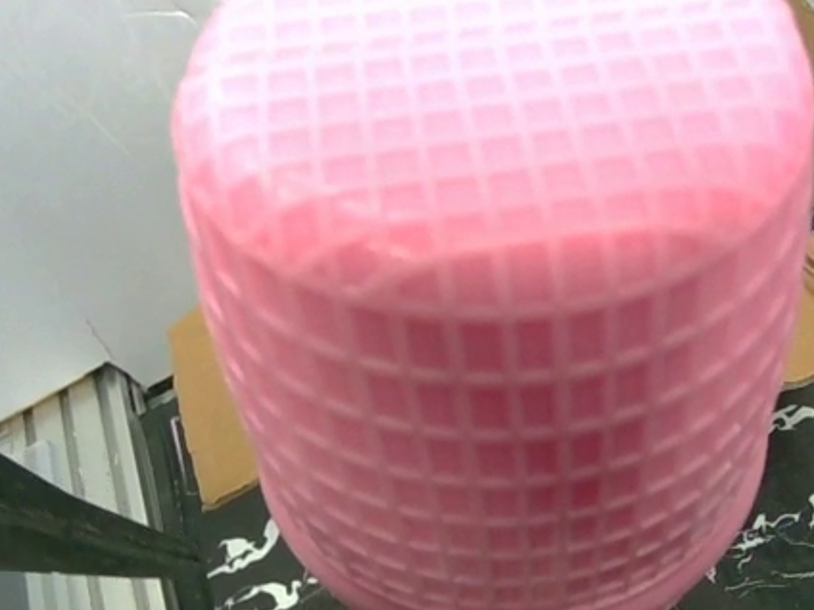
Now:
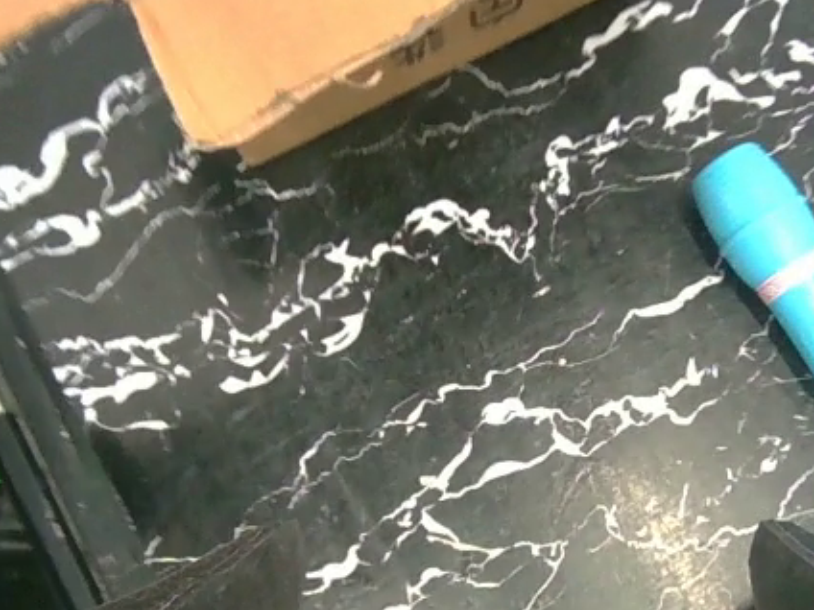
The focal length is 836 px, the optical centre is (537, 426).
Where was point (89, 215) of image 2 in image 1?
[290, 584]
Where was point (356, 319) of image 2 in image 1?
out of view
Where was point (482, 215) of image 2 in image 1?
hidden
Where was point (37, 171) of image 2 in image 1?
[259, 543]
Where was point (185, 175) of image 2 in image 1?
hidden
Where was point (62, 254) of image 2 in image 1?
out of view
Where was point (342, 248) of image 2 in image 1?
out of view
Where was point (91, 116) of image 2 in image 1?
hidden
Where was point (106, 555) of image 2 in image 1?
out of view
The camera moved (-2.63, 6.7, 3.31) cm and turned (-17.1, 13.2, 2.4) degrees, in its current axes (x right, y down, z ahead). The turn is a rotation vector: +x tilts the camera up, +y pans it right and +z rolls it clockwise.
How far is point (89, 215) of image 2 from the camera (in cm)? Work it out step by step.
In image 1: (290, 584)
Lens distortion: small
Without the rotation = (290, 584) rotated by (17.1, -13.2, -2.4) degrees = (68, 350)
Disparity in y = 350 - 215 = 135 px
Pixels from centre = 350 - 426 = -76 px
Depth = (focal length * move down - pixels from centre * move ahead) / disparity = (836 * 6.7 - (-76) * 3.31) / 135 = (5601.2 - (-251.56)) / 135 = 5852.76 / 135 = 43.4 cm
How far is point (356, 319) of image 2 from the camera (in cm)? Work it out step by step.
In image 1: out of view, so can't triangulate
Estimated depth ~ 41.7 cm
